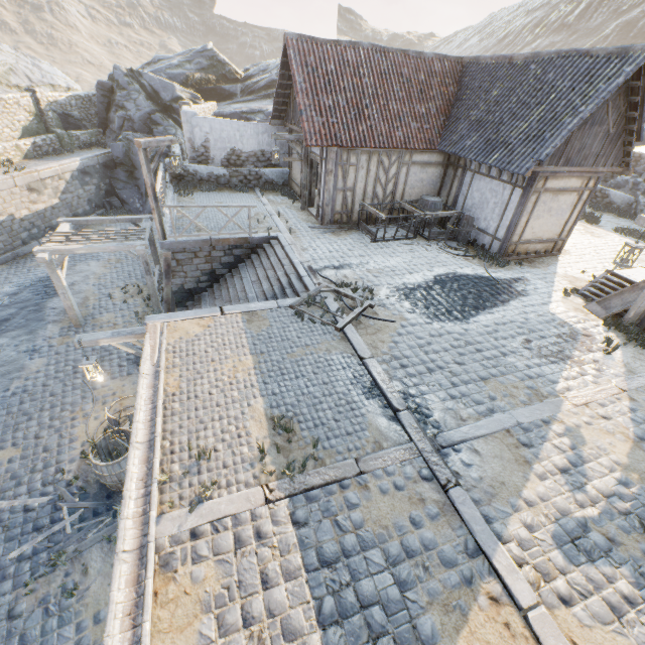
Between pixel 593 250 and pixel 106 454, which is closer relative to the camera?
pixel 106 454

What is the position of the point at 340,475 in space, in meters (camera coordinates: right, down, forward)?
(0.26, 2.27, 4.79)

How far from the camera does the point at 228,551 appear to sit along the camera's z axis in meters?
3.92

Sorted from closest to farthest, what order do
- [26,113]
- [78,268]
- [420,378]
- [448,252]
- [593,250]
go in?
[420,378]
[448,252]
[593,250]
[78,268]
[26,113]

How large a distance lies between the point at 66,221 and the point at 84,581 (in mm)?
11928

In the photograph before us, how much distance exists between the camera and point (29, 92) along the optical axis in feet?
62.4

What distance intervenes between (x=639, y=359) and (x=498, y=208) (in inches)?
251

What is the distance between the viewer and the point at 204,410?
5.57 m

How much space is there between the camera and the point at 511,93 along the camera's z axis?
11.1m

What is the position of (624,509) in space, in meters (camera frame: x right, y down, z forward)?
(4.40, 2.72, 4.70)

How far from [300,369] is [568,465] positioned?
15.8ft

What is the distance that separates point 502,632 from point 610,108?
13.1m

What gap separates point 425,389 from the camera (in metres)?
6.32

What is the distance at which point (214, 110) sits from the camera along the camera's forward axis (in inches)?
953

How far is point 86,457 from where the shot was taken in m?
7.73

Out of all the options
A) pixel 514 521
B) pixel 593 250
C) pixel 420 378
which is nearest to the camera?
pixel 514 521

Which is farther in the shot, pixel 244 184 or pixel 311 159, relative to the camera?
pixel 244 184

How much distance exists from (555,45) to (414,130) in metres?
93.5

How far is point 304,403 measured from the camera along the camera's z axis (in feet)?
19.2

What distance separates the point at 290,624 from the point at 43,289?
16.3 m

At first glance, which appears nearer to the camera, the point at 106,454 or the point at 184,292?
the point at 106,454

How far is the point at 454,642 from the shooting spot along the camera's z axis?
342cm

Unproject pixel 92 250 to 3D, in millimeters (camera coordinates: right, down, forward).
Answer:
(-7620, -2384, 10672)
